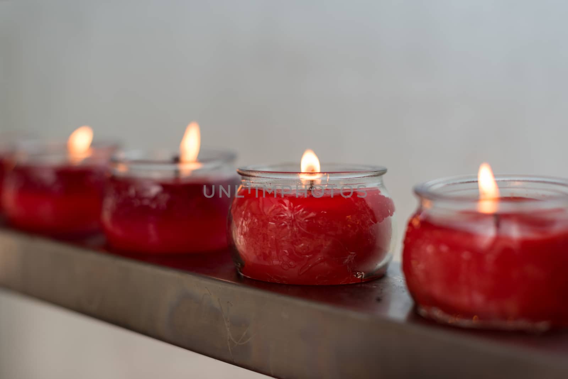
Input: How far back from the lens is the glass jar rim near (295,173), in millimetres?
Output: Approximately 342 mm.
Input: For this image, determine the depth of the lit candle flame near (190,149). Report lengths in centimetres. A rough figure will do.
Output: Approximately 42 cm.
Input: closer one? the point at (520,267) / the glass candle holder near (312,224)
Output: The point at (520,267).
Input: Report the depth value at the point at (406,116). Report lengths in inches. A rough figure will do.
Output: Approximately 19 in.
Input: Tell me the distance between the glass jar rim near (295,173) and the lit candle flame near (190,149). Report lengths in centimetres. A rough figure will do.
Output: Approximately 9 cm.
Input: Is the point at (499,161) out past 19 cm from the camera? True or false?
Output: True.
